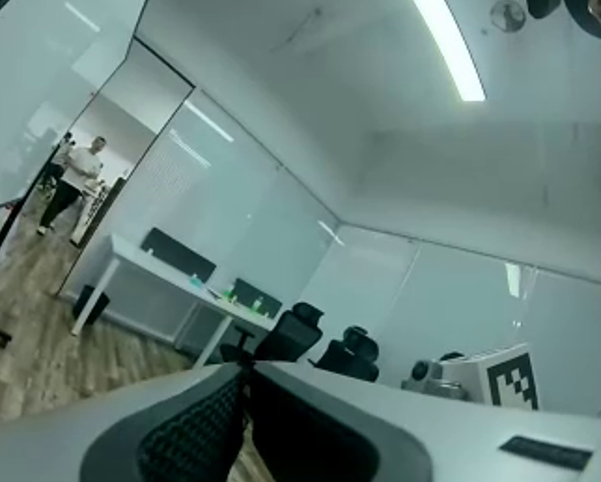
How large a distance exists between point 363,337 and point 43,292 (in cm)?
267.8

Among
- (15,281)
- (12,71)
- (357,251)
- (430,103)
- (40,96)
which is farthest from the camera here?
(357,251)

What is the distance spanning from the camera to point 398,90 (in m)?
3.02

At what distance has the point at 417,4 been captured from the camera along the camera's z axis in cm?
136.5

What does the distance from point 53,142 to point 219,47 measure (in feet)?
7.24

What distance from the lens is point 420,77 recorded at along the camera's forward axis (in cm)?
271.5

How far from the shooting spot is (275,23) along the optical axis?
2.73m

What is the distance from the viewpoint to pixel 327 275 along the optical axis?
364.9cm

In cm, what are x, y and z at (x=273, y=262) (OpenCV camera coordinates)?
(-31.7, 25.8, 336.0)

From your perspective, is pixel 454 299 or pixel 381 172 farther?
pixel 381 172

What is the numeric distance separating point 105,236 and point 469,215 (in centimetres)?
361.9

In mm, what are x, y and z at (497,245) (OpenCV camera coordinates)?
(1932, 58, 2608)

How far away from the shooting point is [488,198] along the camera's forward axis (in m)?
2.83

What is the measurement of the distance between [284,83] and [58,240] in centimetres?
370.5

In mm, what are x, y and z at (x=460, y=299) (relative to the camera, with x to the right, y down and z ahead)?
(1548, 563, 2641)

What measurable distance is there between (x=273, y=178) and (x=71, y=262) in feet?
8.93

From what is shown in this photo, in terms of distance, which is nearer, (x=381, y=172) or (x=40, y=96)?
(x=40, y=96)

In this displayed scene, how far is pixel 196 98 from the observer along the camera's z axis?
96.93 inches

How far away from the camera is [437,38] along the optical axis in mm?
1513

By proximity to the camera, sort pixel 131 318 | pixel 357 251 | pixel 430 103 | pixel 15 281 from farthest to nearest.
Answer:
pixel 357 251 → pixel 430 103 → pixel 131 318 → pixel 15 281

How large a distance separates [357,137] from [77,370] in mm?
3998

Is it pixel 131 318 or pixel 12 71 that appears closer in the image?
pixel 12 71

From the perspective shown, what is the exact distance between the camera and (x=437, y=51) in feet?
7.63
